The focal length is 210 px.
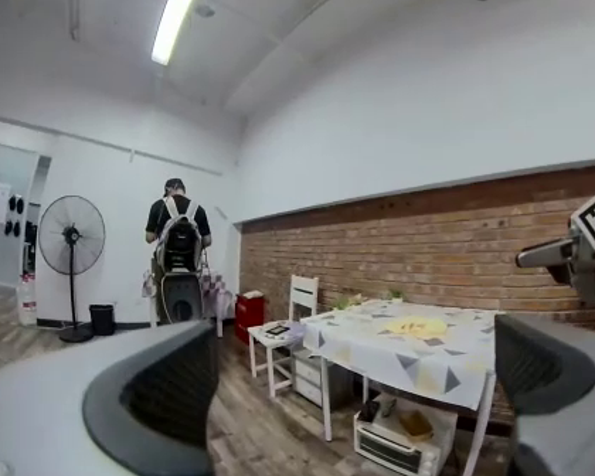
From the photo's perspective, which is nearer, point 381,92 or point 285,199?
point 381,92

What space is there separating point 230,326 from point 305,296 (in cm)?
163.7

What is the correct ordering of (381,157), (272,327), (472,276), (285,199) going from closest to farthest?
(472,276) → (381,157) → (272,327) → (285,199)

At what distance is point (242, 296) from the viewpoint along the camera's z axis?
2.448 metres

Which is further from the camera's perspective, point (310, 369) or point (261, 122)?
point (261, 122)

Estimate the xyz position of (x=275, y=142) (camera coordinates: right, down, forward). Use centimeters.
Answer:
(-28.8, -108.8, 235.8)

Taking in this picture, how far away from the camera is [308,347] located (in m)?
0.873

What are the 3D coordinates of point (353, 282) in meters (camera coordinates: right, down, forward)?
(0.390, 0.327, 1.480)

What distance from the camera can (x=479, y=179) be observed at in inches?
29.61

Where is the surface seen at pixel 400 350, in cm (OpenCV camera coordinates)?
(29.1, 35.2, 55.6)

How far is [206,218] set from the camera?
1.961 metres

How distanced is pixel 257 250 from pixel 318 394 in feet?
6.016

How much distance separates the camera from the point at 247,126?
10.600ft

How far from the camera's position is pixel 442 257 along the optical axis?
3.195 ft

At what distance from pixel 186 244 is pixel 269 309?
3.739 ft

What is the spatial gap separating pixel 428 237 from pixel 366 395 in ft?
3.540

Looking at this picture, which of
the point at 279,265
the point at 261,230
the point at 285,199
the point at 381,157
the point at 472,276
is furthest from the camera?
the point at 261,230

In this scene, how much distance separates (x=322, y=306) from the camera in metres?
1.718

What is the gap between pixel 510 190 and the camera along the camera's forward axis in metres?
0.685

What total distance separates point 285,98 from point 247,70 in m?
0.660

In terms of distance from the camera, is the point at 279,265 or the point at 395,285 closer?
the point at 395,285

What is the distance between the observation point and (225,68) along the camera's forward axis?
7.543 feet

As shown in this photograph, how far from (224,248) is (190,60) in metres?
2.510
